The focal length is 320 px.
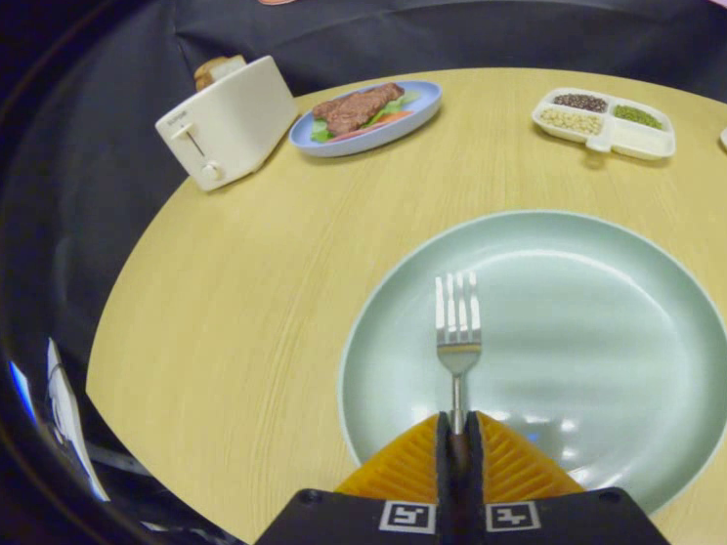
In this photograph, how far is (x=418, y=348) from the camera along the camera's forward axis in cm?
16.2

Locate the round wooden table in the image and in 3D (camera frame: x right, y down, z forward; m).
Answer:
(243, 298), at (-0.102, 0.023, 0.249)

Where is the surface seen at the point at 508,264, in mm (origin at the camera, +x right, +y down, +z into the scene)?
(84, -6, 170)

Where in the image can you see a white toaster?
[227,124]

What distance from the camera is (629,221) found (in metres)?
0.164

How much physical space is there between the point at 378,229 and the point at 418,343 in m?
0.112

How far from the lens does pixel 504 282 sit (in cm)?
16.6

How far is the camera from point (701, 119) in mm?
205

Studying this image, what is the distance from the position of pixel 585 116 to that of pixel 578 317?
276 millimetres

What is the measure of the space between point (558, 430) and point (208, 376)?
0.241m

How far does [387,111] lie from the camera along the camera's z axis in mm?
351

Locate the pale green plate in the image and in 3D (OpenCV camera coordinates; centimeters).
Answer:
(616, 335), at (12.9, 3.8, 12.2)

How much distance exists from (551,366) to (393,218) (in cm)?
16.7

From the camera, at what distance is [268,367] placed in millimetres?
201

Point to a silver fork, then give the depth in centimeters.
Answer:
(457, 321), 16.1 centimeters

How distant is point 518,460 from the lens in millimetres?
81

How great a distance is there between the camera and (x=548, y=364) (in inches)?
5.18

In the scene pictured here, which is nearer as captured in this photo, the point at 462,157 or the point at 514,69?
the point at 462,157

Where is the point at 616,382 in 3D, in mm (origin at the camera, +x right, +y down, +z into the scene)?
(120, 64, 109)

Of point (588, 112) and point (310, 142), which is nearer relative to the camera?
point (588, 112)
